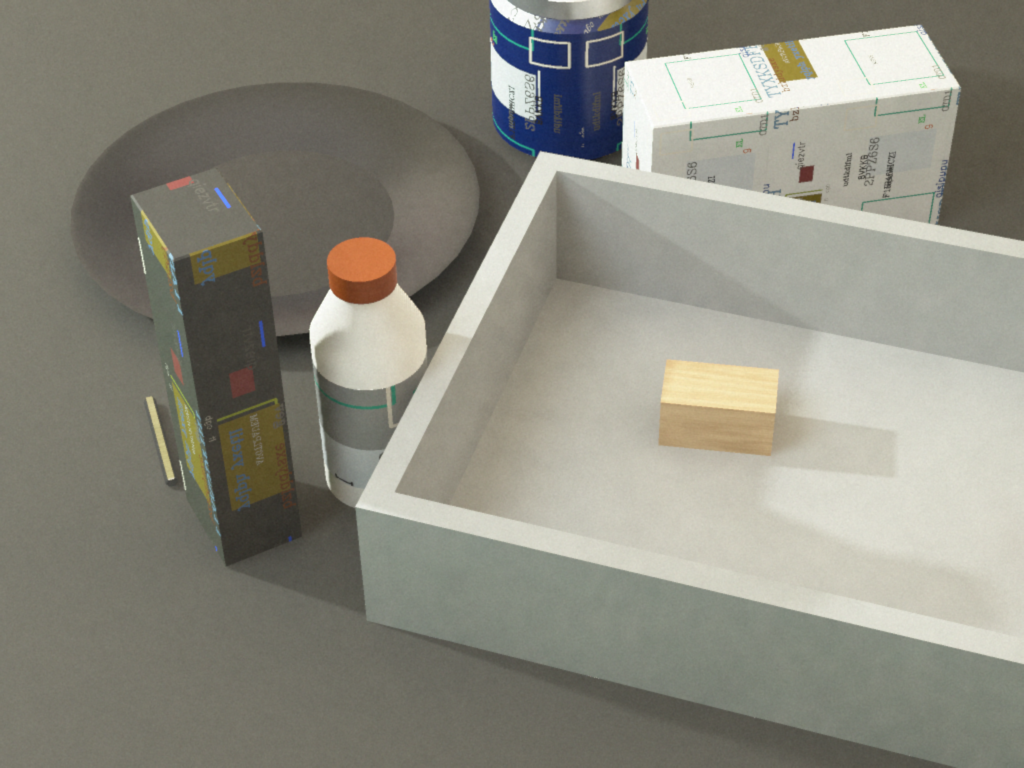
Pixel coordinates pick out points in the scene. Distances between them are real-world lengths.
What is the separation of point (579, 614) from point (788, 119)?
1.029ft

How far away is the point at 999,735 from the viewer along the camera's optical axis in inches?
31.73

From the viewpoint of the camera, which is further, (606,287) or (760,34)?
(760,34)

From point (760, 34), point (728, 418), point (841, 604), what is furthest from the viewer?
point (760, 34)

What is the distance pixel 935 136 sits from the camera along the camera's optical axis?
104.3 cm

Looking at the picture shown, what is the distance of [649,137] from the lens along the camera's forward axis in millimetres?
1013

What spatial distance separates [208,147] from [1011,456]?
0.482 m

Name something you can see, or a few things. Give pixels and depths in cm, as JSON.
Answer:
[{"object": "bottle", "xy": [363, 361], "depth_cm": 87.3}, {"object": "block", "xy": [718, 407], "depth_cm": 94.0}]

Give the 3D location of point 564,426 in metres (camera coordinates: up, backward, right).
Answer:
(-0.021, -0.974, 0.026)

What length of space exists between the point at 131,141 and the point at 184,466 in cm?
27.7

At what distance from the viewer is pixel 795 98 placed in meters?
1.018

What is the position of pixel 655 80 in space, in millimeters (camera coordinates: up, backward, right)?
(158, -1032, 75)

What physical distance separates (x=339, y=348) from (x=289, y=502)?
0.082 meters

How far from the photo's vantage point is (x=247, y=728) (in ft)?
2.782

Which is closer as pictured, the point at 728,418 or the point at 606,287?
the point at 728,418

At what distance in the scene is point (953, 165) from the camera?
112.6 cm

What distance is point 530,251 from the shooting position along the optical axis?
0.987 m

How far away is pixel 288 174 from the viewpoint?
44.16 inches
